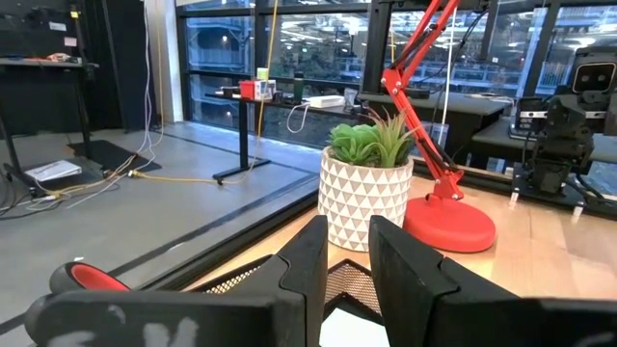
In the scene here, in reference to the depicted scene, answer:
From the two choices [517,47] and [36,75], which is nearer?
[36,75]

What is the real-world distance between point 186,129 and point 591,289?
461.5 cm

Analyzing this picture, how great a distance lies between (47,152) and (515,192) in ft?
12.233

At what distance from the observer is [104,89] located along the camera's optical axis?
3.674m

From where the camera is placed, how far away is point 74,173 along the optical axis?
243.9 centimetres

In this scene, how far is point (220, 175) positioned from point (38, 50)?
5.088 feet

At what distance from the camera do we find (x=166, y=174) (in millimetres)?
2823

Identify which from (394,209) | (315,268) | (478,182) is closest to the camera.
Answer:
(315,268)

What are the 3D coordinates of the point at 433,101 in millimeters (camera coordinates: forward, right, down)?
(1091, 428, -262)

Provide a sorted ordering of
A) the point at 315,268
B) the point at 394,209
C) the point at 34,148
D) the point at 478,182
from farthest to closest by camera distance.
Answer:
1. the point at 34,148
2. the point at 478,182
3. the point at 394,209
4. the point at 315,268

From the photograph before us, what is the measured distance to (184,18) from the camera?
13.601 ft

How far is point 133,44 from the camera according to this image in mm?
3707

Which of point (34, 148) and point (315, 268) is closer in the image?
point (315, 268)

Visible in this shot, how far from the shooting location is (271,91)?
2.484 metres

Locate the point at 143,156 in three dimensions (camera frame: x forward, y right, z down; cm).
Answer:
(321.5, -174.2, -20.5)

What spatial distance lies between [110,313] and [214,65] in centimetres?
454.2

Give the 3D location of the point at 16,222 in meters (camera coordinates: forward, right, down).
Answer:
(1.926, -1.836, 0.286)

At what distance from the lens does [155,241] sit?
6.041ft

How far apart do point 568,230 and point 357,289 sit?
441mm

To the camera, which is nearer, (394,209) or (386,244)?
(386,244)

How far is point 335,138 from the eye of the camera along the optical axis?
1.517 feet

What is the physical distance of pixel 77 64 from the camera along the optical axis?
7.411 feet

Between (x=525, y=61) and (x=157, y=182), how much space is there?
3.411m
